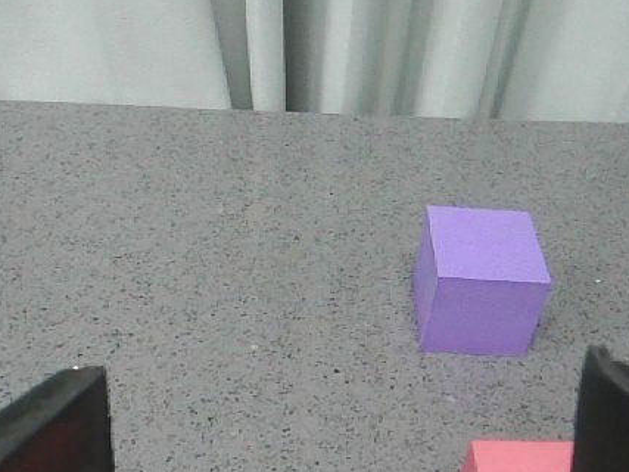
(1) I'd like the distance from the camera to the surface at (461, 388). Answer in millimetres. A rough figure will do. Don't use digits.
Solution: three hundred ninety-two millimetres
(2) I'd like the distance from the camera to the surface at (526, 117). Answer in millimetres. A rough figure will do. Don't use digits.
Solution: six hundred thirty-seven millimetres
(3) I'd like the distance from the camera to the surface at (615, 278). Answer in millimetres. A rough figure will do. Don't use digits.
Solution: four hundred sixty-nine millimetres
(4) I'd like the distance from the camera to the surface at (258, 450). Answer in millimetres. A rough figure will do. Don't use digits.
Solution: three hundred fifty-nine millimetres
